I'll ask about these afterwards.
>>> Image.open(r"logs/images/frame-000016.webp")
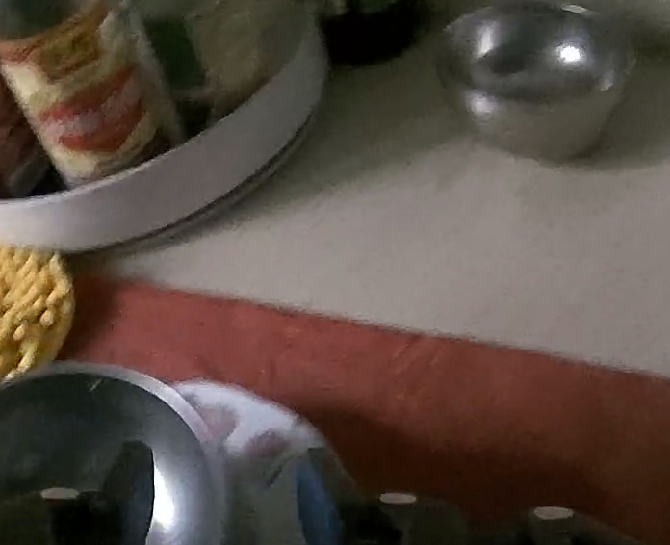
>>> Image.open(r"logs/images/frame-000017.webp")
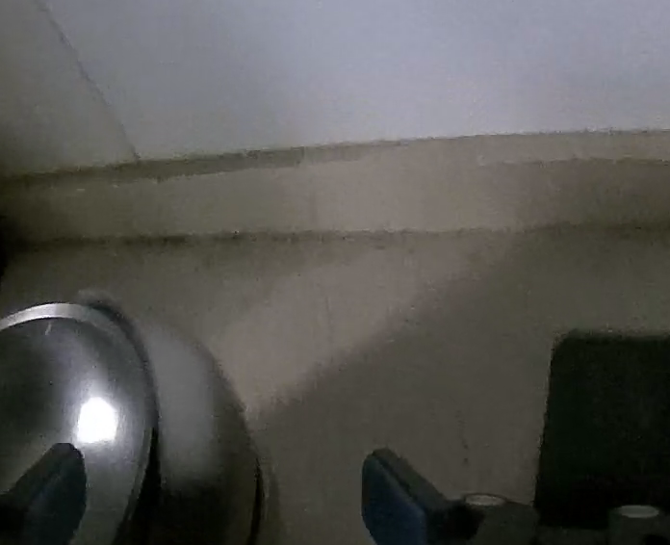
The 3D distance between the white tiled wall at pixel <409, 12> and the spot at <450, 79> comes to 1.3 inches.
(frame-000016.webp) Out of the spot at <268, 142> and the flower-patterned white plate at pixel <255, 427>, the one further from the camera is the spot at <268, 142>.
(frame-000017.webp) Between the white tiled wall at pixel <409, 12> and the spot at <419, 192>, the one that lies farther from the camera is the spot at <419, 192>.
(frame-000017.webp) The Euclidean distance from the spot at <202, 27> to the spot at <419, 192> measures 4.6 inches.
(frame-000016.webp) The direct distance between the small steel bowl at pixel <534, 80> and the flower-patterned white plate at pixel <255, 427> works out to 10.2 inches.
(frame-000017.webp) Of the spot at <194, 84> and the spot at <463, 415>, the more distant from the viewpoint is the spot at <194, 84>.
